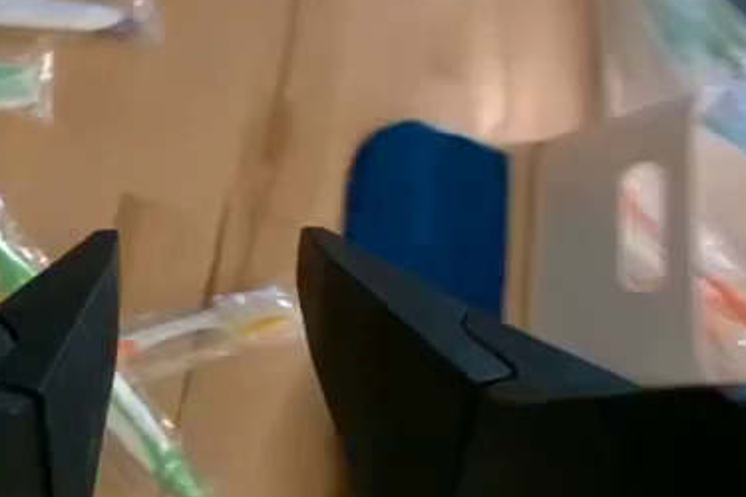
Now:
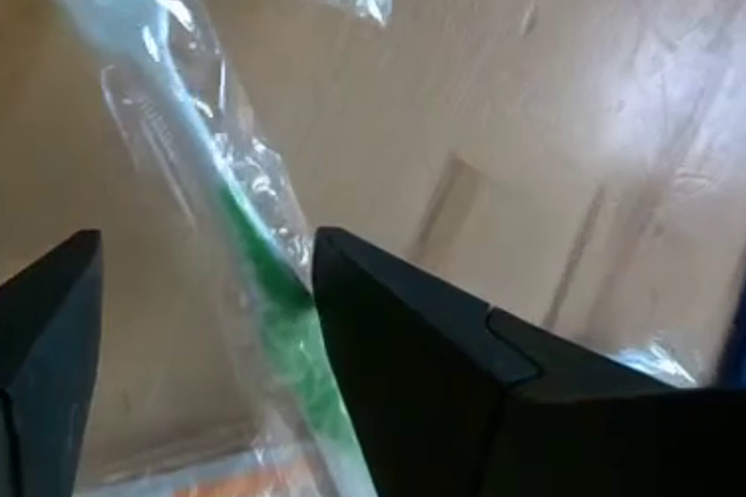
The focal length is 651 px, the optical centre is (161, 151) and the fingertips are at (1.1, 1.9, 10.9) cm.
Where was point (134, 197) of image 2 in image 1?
out of view
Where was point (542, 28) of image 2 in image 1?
[161, 111]
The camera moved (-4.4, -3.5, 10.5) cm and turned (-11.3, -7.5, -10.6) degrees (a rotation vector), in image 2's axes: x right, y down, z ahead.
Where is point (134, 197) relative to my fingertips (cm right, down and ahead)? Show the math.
Match in image 1: out of view, so can't triangulate
Depth ≈ 11.8 cm
Right of the camera = (x - centre x) × depth / focal length = (134 - 161) × 11.8 / 651 = -0.5 cm
Down from the camera = (y - centre y) × depth / focal length = (197 - 151) × 11.8 / 651 = 0.8 cm
Offset = (right, down, depth) - fingertips = (-0.5, 0.8, 11.8) - (1.1, 1.9, 10.9) = (-1.6, -1.1, 0.9) cm
Between the fingers? maybe
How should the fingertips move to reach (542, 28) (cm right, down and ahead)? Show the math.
Match in image 1: (161, 111)
Lens distortion: small
Corrected for the turn = (161, 111) rotated by (11.3, 7.5, 10.6) degrees = (268, -13)
Shift in x = 268 - 542 = -274 px
Pixels from centre = 268 - 161 = 107 px
Depth = (focal length × move right - pixels from centre × move ahead) / shift = (651 × (-4.4) - 107 × 10.5) / (-274) = (-2864.4 - 1123.5) / (-274) = -3987.9 / (-274) = 14.6 cm
Right of the camera = (x - centre x) × depth / focal length = (542 - 161) × 14.6 / 651 = 8.5 cm
Down from the camera = (y - centre y) × depth / focal length = (28 - 151) × 14.6 / 651 = -2.8 cm
Offset = (right, down, depth) - fingertips = (8.5, -2.8, 14.6) - (1.1, 1.9, 10.9) = (7.4, -4.7, 3.7) cm
Between the fingers? no
